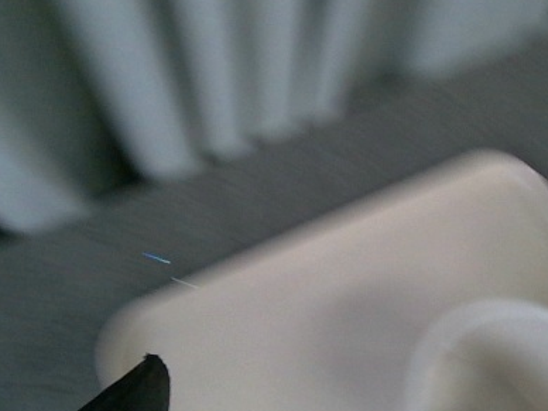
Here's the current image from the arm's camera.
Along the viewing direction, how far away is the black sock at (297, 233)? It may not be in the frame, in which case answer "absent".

absent

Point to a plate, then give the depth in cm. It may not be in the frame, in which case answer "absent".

(283, 407), 32.9 centimeters

